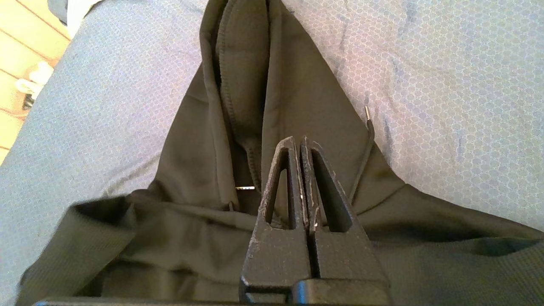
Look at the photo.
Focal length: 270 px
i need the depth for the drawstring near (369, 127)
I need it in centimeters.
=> 27.2 cm.
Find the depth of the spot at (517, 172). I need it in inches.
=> 9.1 in.
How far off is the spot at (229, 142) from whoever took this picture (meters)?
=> 0.282 m.
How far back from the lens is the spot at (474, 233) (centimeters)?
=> 21.5 cm.
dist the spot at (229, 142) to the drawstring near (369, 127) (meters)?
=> 0.142 m.
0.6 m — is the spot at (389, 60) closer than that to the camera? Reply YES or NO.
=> YES.
